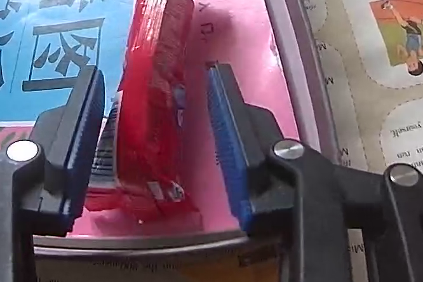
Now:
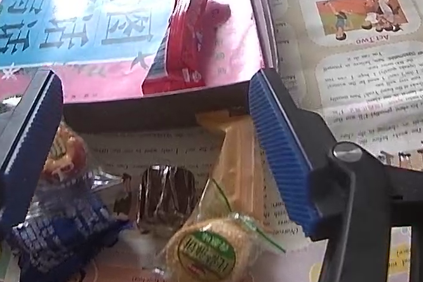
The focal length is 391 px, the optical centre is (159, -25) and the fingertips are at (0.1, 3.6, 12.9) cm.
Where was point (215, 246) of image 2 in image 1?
out of view
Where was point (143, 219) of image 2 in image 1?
out of view
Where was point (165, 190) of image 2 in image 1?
out of view
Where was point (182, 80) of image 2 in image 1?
[150, 197]
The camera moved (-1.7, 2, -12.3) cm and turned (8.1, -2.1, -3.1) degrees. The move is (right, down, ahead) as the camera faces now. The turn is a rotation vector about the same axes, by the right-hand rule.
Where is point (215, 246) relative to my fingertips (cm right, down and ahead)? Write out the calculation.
In image 1: out of view, so can't triangulate
Estimated depth ≈ 13.2 cm
Right of the camera ≈ 2.3 cm
Down from the camera ≈ 11.2 cm
From the fingertips = (right, down, depth) - fingertips = (2.3, 11.2, 13.2) - (0.1, 3.6, 12.9) = (2.2, 7.6, 0.3) cm
Is that point where the fingertips would close? no
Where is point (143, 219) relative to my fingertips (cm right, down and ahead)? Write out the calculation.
In image 1: out of view, so can't triangulate
Estimated depth ≈ 15.9 cm
Right of the camera ≈ -0.8 cm
Down from the camera ≈ 11.6 cm
From the fingertips = (right, down, depth) - fingertips = (-0.8, 11.6, 15.9) - (0.1, 3.6, 12.9) = (-0.9, 8.0, 3.0) cm
Is that point where the fingertips would close? no
